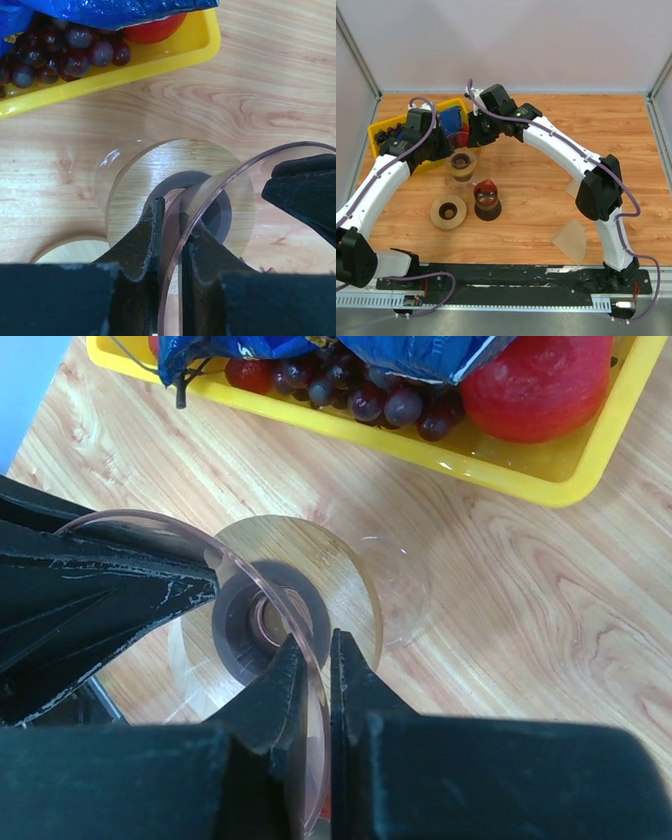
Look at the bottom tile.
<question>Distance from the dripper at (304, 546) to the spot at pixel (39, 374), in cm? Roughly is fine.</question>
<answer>48</answer>
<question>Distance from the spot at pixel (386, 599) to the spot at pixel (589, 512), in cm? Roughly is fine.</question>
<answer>14</answer>
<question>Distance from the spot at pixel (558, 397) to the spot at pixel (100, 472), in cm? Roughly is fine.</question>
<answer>40</answer>
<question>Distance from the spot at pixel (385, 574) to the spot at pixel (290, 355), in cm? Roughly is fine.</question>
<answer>15</answer>
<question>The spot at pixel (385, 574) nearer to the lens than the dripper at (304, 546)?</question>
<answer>No</answer>
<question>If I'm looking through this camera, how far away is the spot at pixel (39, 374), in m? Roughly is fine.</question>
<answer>0.48</answer>
